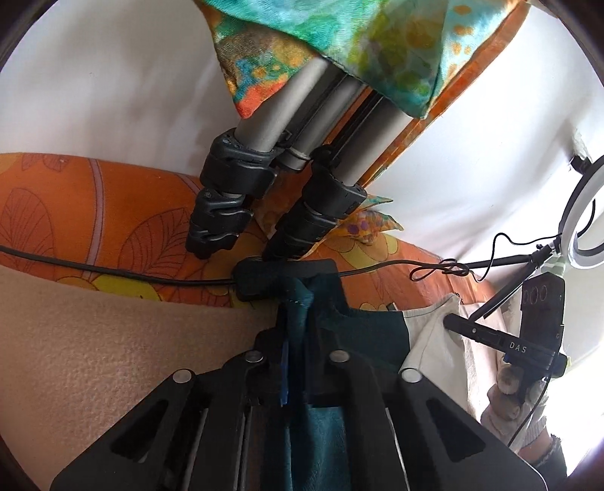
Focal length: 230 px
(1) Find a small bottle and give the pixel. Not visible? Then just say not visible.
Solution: not visible
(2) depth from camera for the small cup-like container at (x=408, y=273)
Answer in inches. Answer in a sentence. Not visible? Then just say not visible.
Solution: not visible
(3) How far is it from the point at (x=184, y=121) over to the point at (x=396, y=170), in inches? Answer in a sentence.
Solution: The vector from the point at (x=184, y=121) to the point at (x=396, y=170) has a length of 6.5 in.
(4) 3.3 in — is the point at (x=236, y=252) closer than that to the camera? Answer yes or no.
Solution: No.
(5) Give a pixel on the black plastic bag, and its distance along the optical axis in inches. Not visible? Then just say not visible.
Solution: not visible
